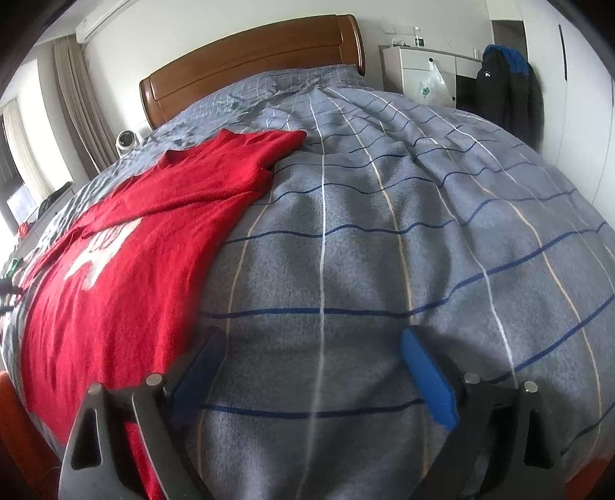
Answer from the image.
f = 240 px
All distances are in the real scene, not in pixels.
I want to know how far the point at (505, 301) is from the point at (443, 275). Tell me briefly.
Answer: Roughly 3.6 centimeters in a straight line.
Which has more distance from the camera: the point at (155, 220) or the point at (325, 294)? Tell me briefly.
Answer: The point at (155, 220).
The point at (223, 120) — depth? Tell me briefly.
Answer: Close to 69.8 centimeters.
